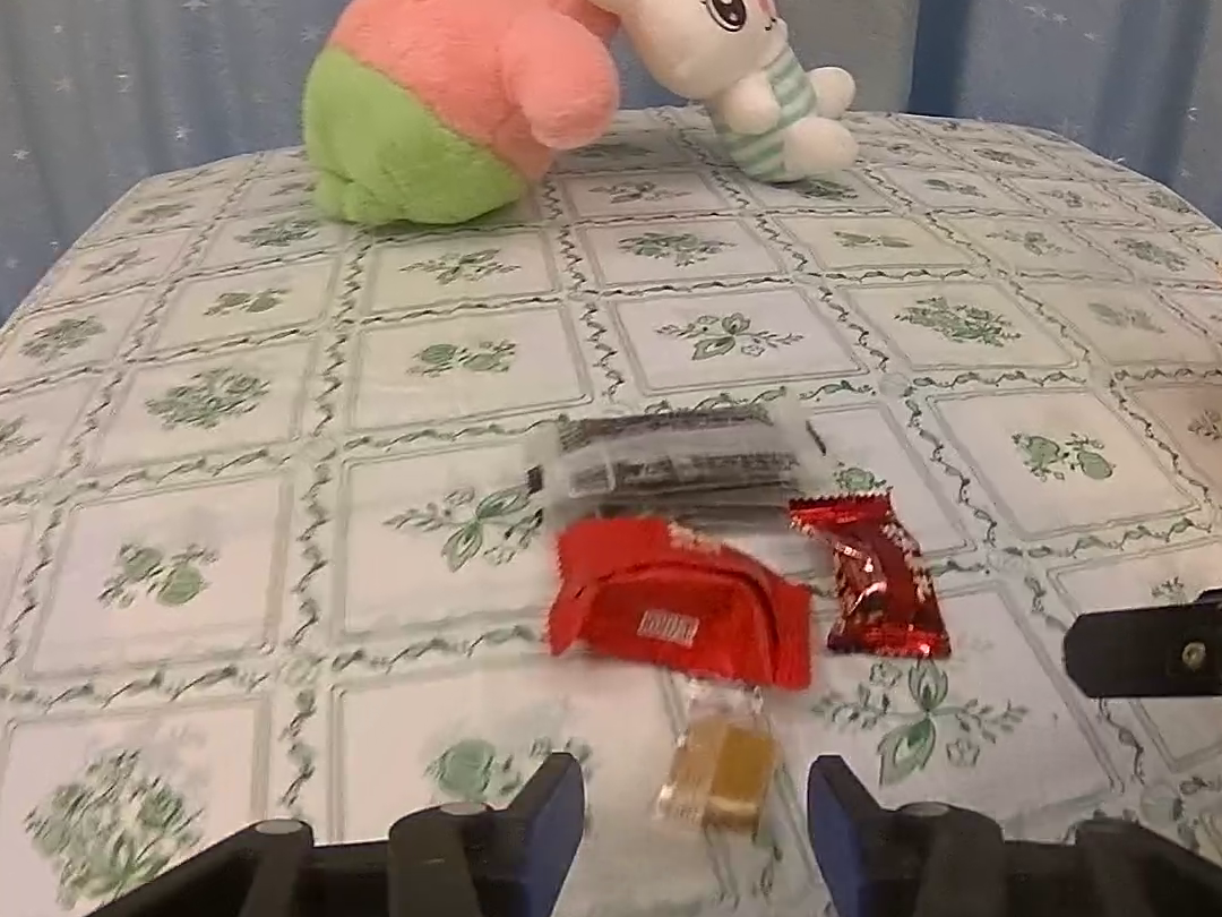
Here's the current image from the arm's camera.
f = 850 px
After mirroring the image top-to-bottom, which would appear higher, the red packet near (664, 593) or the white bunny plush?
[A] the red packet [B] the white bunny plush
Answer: A
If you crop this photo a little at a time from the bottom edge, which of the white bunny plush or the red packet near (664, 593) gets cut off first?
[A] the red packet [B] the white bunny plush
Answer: A
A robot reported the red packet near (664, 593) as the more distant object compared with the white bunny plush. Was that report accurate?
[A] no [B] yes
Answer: A
